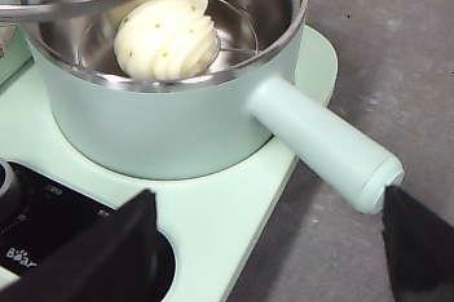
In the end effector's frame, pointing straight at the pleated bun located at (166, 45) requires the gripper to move down.
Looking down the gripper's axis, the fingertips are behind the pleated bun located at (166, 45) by 19 cm.
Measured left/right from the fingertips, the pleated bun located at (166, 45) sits 6 cm left.
